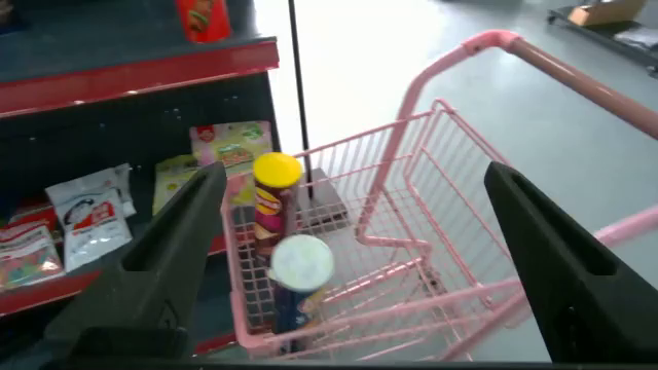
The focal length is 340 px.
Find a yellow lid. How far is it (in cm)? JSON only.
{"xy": [278, 168], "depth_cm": 46.4}
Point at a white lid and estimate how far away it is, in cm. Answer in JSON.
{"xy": [302, 257], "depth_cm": 36.7}
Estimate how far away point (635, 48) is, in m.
2.180
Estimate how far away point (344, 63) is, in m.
2.184
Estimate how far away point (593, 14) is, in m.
2.392
